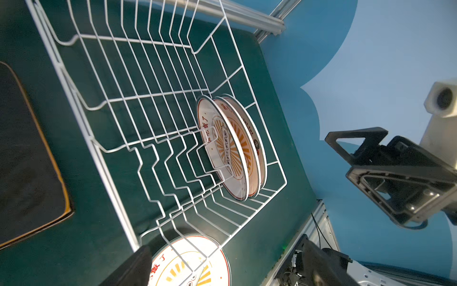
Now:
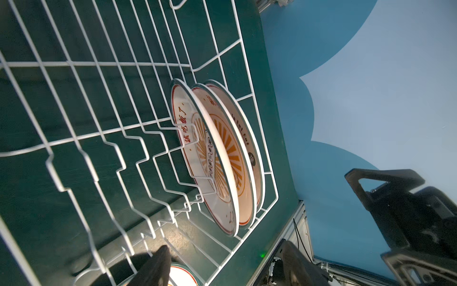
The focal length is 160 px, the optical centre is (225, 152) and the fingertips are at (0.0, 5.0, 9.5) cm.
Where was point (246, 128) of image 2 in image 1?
[250, 123]
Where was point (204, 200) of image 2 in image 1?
[225, 184]
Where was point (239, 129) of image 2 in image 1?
[245, 123]
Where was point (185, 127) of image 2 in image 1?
[207, 131]
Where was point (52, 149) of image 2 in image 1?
[129, 147]
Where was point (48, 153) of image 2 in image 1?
[127, 150]
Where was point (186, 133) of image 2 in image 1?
[208, 136]
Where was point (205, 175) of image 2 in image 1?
[223, 164]
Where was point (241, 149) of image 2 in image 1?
[248, 137]
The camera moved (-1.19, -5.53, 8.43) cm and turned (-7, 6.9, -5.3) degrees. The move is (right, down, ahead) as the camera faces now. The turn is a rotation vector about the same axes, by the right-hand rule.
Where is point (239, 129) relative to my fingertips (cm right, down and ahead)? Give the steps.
Match in image 1: (245, 123)
Lens distortion: small, but non-square pixels can throw off triangulation
Estimated depth ≈ 16.8 cm
Right of the camera ≈ 1.5 cm
Down from the camera ≈ -2.2 cm
From the fingertips = (right, down, depth) − fingertips = (1.5, -2.2, 16.8) − (0.0, 5.0, 9.5) = (1.5, -7.2, 7.3) cm
Between the fingers? no
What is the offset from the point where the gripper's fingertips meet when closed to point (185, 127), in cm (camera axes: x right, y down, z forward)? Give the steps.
Match in image 1: (207, 131)
Lens distortion: small
With the camera's turn undone = (207, 131) rotated by (7, -6.9, 5.3) degrees = (189, 107)
Parallax in y = 107 − 127 = -20 px
Pixels from centre = 107 − 152 = -45 px
Depth = (focal length × move down − pixels from centre × move ahead) / parallax = (160 × (-5.53) − (-45) × 8.43) / (-20) = (-884.8 − (-379.35)) / (-20) = -505.45 / (-20) = 25.3 cm
Right of the camera ≈ -6.4 cm
Down from the camera ≈ -3.6 cm
From the fingertips = (right, down, depth) − fingertips = (-6.4, -3.6, 25.3) − (0.0, 5.0, 9.5) = (-6.4, -8.6, 15.8) cm
Between the fingers? no
